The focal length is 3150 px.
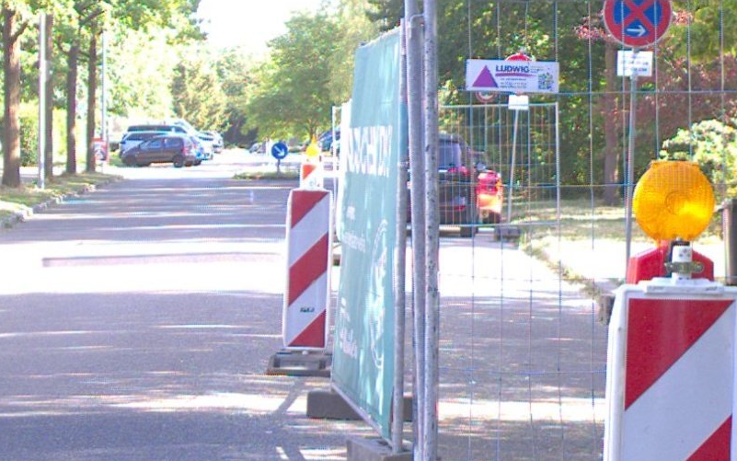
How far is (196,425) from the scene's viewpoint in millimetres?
16492

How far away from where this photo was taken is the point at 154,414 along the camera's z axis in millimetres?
17085

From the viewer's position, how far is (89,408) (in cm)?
1774

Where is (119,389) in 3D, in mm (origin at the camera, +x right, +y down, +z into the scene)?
(-1503, 953, 19050)

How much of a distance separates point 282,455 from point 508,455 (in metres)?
1.13

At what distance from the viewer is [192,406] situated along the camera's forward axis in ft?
58.1

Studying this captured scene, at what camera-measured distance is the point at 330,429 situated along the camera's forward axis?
53.8ft

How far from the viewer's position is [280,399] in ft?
59.6

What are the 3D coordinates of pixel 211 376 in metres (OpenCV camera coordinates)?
(-0.98, 0.91, 19.73)

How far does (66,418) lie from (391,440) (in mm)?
2201

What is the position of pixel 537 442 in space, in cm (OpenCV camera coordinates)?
(86, 107, 1609)

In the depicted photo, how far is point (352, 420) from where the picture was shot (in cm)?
1691

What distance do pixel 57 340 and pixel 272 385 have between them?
4.75 metres

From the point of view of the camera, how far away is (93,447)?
50.7ft

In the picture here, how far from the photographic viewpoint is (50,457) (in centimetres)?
1504
